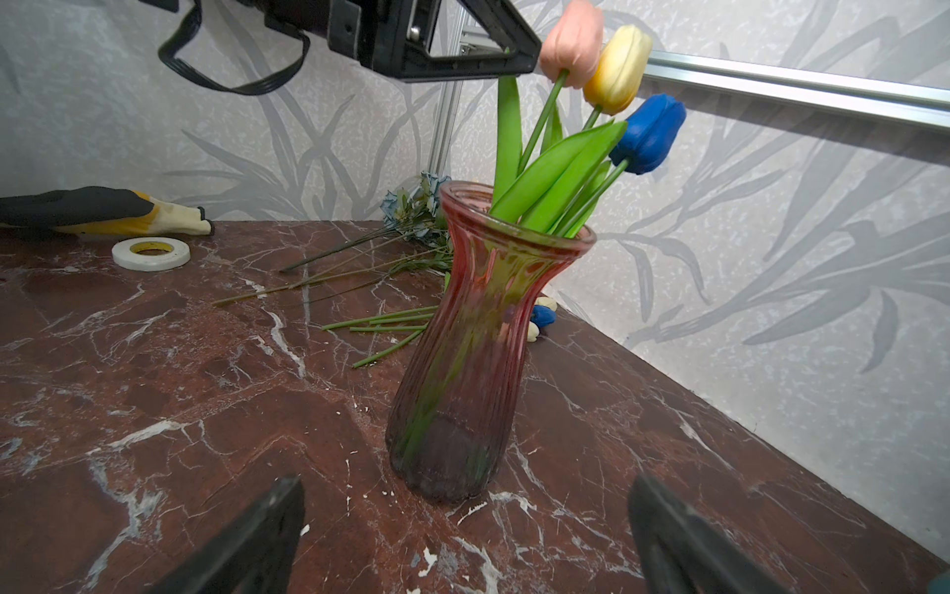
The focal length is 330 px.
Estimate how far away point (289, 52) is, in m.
0.58
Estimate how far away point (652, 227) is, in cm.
56.3
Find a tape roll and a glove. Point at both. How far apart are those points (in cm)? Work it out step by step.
Tape roll: at (150, 253), depth ≈ 42.9 cm
Glove: at (103, 208), depth ≈ 41.3 cm
Gap across the image ≈ 6.7 cm
Depth gap = 42.9 - 41.3 = 1.6 cm
Total distance = sqrt(gap across the image^2 + depth gap^2) = sqrt(6.7^2 + 1.6^2) = 6.9 cm
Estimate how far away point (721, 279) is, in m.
0.51
